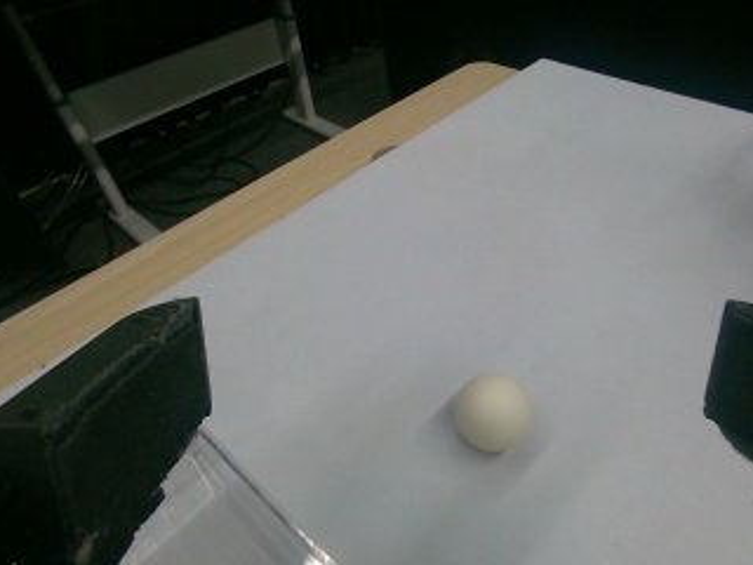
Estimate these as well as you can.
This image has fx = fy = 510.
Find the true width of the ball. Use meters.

0.041

